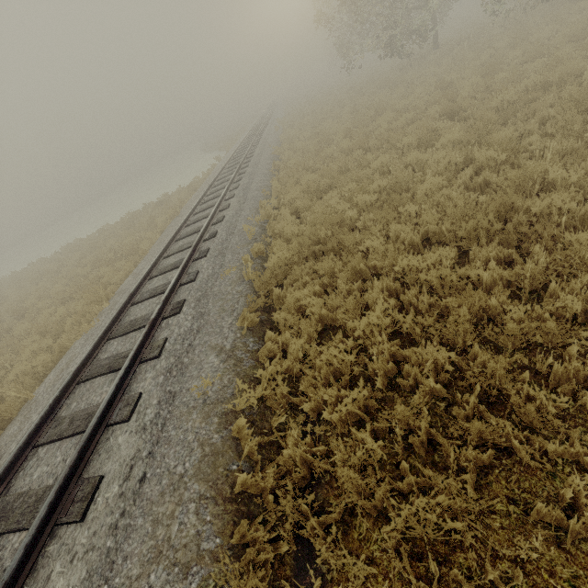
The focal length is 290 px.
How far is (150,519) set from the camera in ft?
10.7

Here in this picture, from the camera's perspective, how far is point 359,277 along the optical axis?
18.7 feet

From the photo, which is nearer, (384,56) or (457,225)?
(457,225)

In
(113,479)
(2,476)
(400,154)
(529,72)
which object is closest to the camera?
(113,479)

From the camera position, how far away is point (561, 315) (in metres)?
3.46

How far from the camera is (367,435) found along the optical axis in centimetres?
299

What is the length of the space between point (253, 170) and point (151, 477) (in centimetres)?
1439

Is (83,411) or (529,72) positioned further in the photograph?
(529,72)

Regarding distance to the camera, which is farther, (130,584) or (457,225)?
(457,225)

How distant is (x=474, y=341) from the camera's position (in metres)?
3.65

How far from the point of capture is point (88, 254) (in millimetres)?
17375

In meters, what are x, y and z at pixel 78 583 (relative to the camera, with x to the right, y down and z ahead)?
(-2.15, 2.89, 2.94)

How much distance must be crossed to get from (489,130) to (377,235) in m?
4.82

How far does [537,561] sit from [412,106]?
1403 cm

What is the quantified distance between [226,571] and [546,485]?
293 cm

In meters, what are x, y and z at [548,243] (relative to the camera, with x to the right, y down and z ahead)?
(3.54, -0.70, 4.09)

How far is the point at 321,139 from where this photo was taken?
46.1ft

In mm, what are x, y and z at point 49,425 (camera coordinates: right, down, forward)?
(-4210, 2267, 5055)

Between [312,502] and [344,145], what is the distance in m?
11.8

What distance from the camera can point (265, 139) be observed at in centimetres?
2212

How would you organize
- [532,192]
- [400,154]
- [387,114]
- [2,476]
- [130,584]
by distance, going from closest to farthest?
[130,584] → [2,476] → [532,192] → [400,154] → [387,114]

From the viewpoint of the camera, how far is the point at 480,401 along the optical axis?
10.8 ft
